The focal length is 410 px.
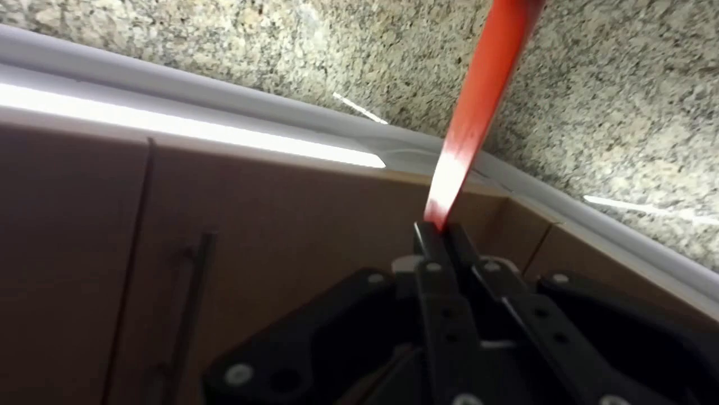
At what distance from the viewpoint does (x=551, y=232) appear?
0.512m

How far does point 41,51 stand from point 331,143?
1.176ft

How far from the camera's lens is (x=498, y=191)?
0.574 metres

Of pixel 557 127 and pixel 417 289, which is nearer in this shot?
pixel 417 289

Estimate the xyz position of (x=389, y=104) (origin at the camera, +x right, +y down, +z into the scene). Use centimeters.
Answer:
(5.0, -18.3, 76.2)

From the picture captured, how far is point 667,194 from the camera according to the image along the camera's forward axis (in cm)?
66.6

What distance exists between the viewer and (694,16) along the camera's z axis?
66.6 centimetres

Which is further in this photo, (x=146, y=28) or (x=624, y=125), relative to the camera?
(x=624, y=125)

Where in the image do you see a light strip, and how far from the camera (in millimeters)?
[197, 124], 468 millimeters

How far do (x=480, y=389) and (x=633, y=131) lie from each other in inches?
31.28

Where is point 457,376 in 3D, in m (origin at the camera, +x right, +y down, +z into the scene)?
(0.017, 0.031, 0.075)

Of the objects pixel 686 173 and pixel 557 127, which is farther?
pixel 557 127

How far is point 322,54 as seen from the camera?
2.119ft

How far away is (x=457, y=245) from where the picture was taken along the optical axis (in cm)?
14.6

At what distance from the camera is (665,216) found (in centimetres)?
66.5

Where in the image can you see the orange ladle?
(477, 107)

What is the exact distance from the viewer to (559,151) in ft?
2.640

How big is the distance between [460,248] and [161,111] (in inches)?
17.26

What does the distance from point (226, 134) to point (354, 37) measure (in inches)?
12.04
